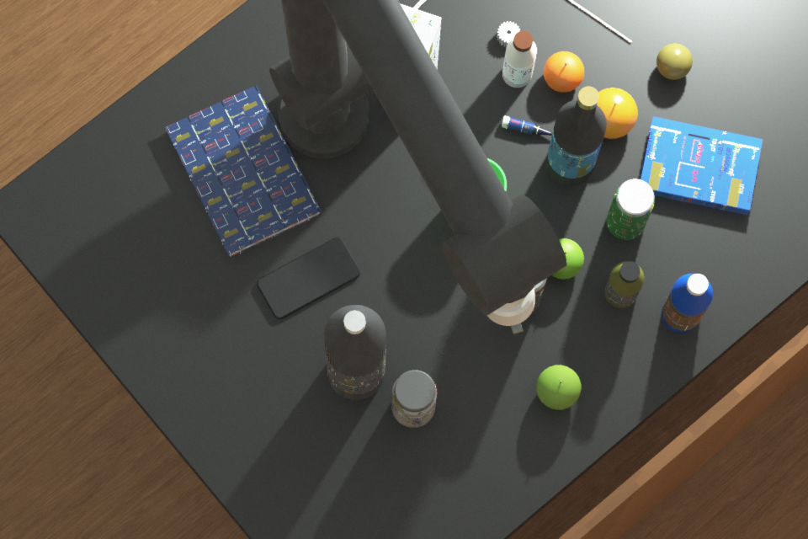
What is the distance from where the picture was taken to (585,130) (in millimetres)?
3111

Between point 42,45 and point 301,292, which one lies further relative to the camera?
point 42,45

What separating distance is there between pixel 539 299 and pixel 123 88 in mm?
1222

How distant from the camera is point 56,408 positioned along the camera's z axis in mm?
3924

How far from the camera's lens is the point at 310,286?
3260mm

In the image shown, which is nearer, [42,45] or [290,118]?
[290,118]

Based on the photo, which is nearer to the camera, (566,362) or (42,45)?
(566,362)

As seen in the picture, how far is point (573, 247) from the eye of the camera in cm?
323.7

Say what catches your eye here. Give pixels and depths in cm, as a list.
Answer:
- gear (507,33): 336.4 cm
- bottle (519,60): 325.9 cm

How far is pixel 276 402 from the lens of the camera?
321.9cm

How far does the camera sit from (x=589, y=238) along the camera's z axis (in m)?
3.297

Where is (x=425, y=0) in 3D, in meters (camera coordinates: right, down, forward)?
(0.034, -0.430, 3.395)

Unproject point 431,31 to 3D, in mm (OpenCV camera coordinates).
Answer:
(41, -352, 3144)

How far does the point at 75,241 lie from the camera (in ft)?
10.772

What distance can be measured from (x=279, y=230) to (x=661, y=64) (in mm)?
655

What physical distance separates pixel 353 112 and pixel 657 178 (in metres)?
0.484

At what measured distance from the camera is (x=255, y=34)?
3381 millimetres

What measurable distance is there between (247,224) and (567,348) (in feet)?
1.736
